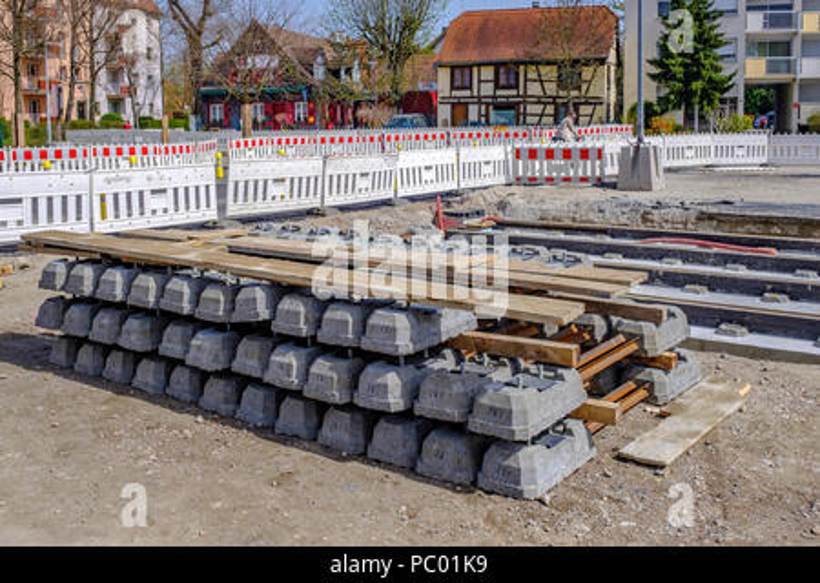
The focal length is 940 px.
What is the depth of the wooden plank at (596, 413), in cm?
593.0
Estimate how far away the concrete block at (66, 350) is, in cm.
827.3
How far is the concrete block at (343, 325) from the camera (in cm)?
592.6
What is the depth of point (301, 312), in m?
6.18
